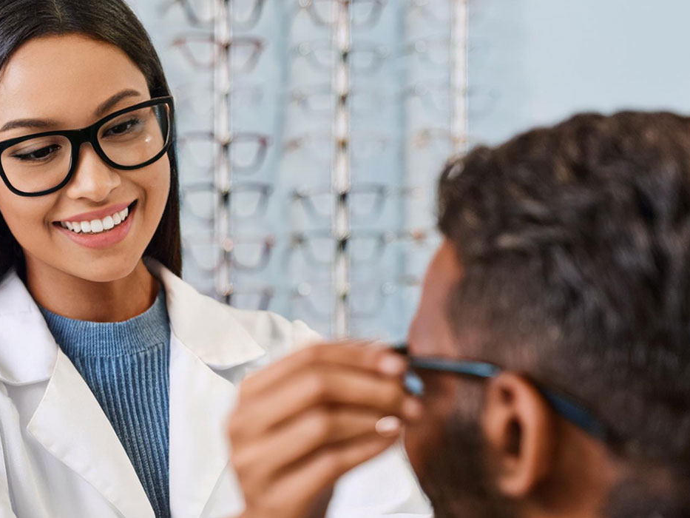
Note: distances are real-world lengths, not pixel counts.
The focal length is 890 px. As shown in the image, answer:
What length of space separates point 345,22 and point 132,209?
1.48 metres

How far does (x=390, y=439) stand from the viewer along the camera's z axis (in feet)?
2.19

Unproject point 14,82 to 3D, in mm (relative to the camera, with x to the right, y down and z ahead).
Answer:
(-449, -240, 1193)

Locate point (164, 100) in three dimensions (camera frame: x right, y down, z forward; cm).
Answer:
(-27, -24, 133)

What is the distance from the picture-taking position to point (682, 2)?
2781 millimetres

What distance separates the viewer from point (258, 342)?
5.01 ft

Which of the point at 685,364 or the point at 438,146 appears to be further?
the point at 438,146

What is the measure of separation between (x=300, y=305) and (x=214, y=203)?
436mm

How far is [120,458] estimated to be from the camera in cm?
127

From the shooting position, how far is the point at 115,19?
1314 mm

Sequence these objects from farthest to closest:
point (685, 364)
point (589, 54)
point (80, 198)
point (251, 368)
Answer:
point (589, 54), point (251, 368), point (80, 198), point (685, 364)

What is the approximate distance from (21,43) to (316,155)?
168 cm

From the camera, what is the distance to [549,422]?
643 mm

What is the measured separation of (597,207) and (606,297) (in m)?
0.06

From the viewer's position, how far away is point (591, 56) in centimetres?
286

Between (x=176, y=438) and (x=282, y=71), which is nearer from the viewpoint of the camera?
(x=176, y=438)

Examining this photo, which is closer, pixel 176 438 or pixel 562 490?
pixel 562 490

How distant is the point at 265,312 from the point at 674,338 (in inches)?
41.4

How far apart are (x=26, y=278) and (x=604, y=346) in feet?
3.43

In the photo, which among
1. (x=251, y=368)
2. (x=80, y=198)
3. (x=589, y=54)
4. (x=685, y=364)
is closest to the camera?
(x=685, y=364)

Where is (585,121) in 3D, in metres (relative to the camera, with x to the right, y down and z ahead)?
(0.18, -0.11, 0.69)

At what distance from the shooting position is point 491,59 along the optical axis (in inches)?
118

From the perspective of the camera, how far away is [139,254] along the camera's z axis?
1323 millimetres
